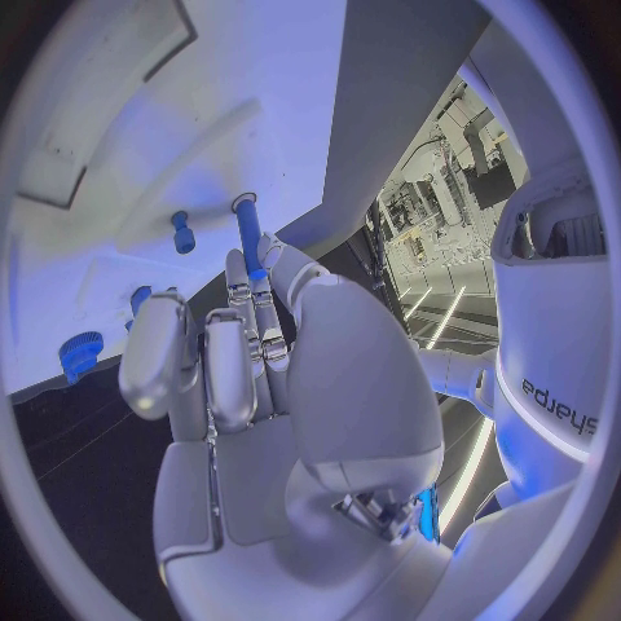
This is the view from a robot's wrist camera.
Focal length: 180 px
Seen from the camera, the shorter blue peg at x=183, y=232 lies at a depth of 9 cm.
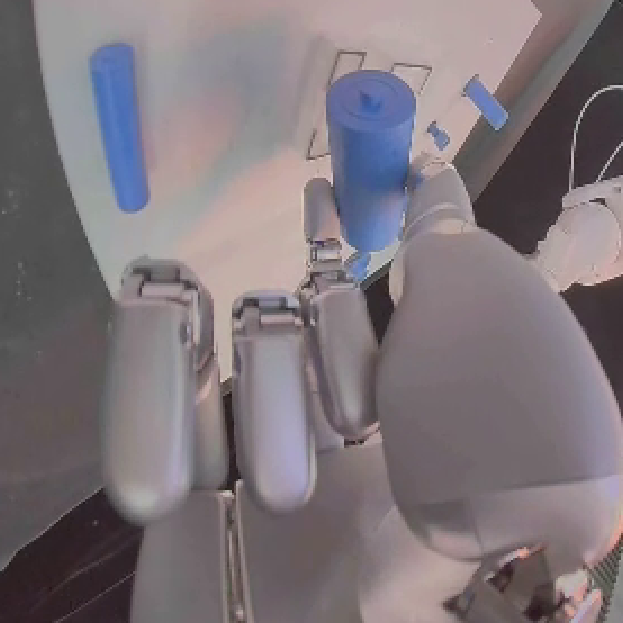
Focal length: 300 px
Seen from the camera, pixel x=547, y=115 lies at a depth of 48 cm.
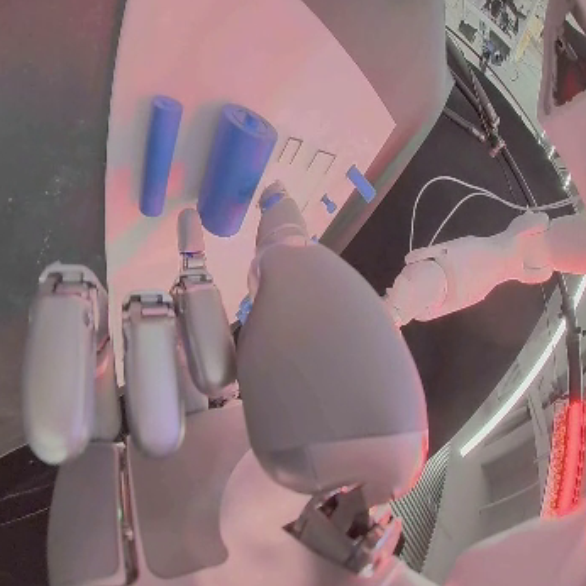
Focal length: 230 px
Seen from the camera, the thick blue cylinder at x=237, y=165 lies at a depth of 11 cm.
